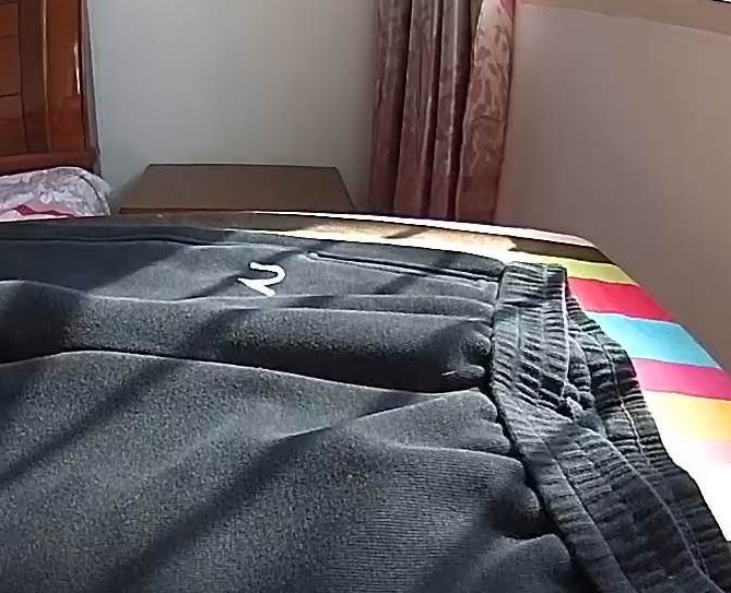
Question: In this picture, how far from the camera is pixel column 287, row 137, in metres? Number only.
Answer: 1.647

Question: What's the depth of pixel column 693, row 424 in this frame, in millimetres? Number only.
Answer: 373

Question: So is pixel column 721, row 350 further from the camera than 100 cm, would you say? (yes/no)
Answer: no

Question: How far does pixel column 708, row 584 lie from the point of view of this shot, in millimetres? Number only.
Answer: 218

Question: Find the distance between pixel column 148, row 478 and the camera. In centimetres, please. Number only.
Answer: 25.7

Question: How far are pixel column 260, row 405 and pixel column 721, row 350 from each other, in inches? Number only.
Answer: 20.9

